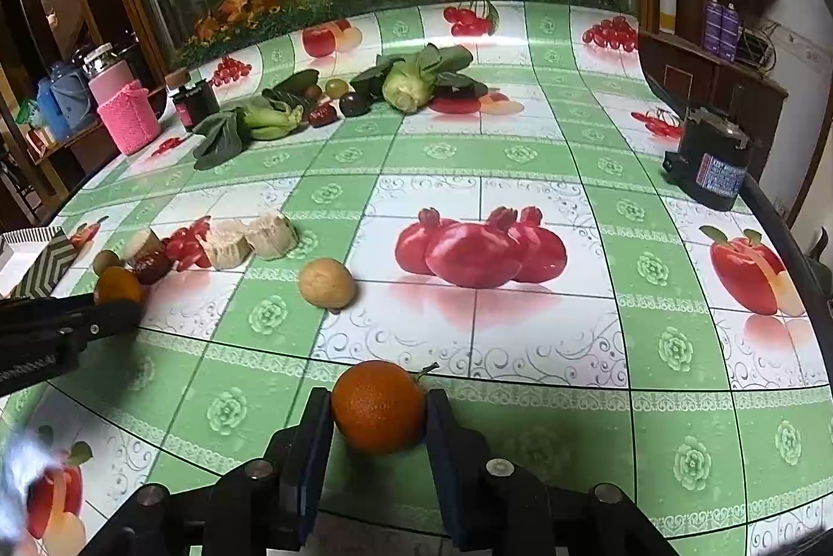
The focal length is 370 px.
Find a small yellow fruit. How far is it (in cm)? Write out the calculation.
Pixel: (327, 284)
Edges: (306, 264), (347, 305)
Size in pixels = sqrt((347 - 306)**2 + (305 - 264)**2) = 58 px
Physical size ~ 2.6 cm
Distance from the camera = focal length * physical size / size in pixels = 370 * 2.6 / 58 = 16.6 cm
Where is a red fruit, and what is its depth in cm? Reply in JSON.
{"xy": [544, 252], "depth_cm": 17.1}
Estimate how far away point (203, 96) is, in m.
0.391
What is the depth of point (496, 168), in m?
0.225
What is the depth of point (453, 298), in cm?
16.4
